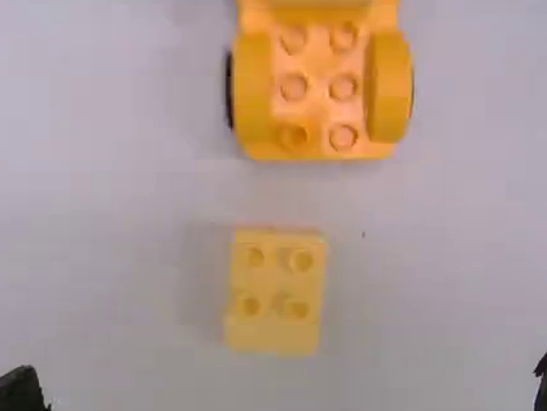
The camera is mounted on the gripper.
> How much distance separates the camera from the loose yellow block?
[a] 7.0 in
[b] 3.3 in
a
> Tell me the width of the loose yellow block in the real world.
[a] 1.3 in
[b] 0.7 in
a
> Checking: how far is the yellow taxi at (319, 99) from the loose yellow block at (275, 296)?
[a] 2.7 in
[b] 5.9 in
a
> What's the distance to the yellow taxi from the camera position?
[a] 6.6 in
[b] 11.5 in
a
